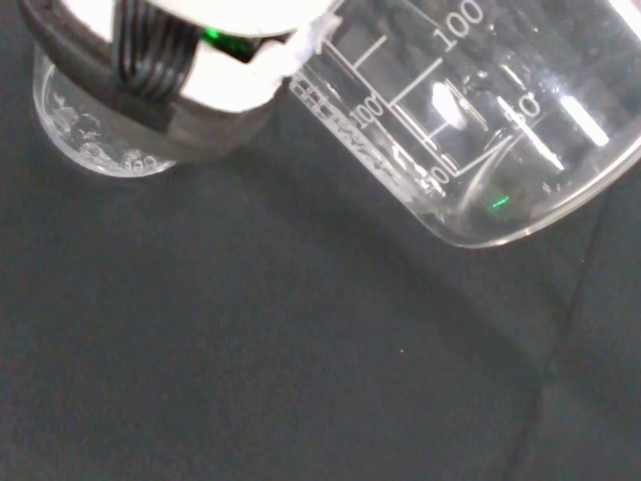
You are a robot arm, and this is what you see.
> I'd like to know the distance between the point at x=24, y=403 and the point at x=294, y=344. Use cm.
10.4cm
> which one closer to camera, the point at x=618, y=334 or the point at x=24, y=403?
the point at x=24, y=403
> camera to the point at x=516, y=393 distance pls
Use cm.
31.1cm
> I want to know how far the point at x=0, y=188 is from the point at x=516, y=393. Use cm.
25.1cm
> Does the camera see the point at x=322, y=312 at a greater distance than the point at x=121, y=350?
yes
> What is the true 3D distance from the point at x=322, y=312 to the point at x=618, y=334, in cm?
18.8cm
